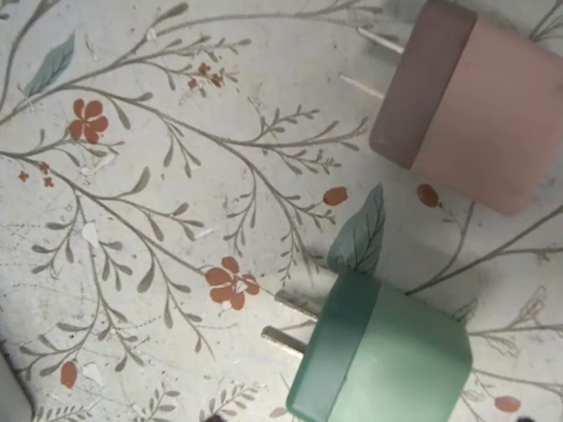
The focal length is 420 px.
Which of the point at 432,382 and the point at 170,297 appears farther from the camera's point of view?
the point at 170,297

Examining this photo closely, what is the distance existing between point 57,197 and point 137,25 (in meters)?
0.068

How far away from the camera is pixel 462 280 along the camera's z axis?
0.132 m

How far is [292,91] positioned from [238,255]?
0.057 m

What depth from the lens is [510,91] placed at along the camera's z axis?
9.7 cm

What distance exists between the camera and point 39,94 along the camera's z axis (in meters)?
0.176

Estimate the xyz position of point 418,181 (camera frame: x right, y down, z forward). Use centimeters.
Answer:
(4.5, -0.9, 13.3)

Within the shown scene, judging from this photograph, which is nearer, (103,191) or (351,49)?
(351,49)

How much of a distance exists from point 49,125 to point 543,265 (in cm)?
18.1

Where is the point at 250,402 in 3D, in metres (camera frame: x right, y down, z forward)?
(-0.009, 0.066, 0.166)

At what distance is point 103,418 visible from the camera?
7.46 inches

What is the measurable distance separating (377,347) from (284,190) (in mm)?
59

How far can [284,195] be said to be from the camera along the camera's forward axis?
0.149 meters

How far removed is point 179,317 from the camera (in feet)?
0.560

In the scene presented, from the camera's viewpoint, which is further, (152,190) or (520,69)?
(152,190)

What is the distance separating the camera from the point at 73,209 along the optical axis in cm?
17.9

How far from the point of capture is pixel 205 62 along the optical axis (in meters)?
0.152
